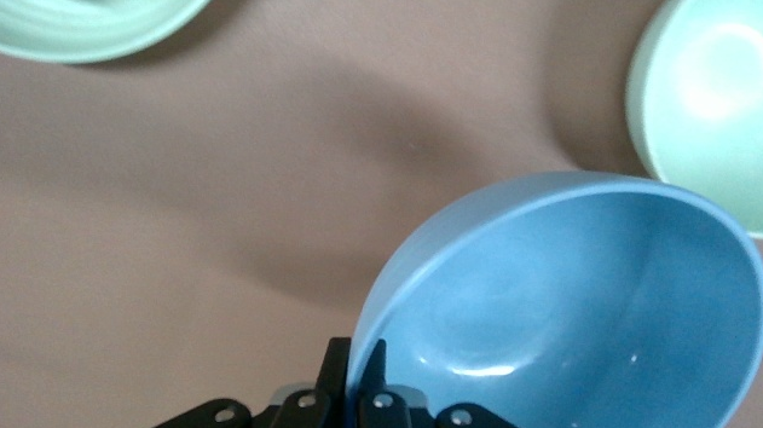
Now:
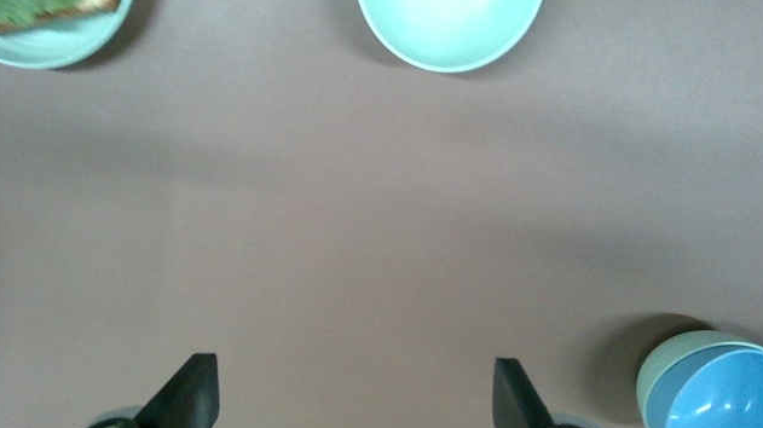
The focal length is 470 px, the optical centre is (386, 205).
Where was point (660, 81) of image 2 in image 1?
out of view
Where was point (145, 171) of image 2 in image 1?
[167, 245]
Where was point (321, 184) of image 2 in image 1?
hidden
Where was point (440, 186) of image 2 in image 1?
hidden
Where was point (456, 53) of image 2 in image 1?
[724, 196]
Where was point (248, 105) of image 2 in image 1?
[362, 186]
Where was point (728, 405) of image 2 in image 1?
out of view
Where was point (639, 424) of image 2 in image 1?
out of view
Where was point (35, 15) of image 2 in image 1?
out of view
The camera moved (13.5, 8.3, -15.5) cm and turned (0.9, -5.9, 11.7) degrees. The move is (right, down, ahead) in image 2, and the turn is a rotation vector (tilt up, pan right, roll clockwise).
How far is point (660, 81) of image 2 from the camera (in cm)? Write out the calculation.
Match in image 1: out of view, so can't triangulate
Estimated depth ≈ 40.0 cm
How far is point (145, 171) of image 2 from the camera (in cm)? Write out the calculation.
Match in image 1: (167, 245)
Lens distortion: small
Corrected for the turn = (167, 245) rotated by (-0.9, 5.9, -11.7) degrees = (235, 288)
Shift in y = 288 − 171 = 117 px
Pixels from centre = 288 − 205 = 83 px
Depth = (focal length × move down − pixels from centre × move ahead) / shift = (470 × 8.3 − 83 × (-15.5)) / 117 = (3901 − (-1286.5)) / 117 = 5187.5 / 117 = 44.3 cm
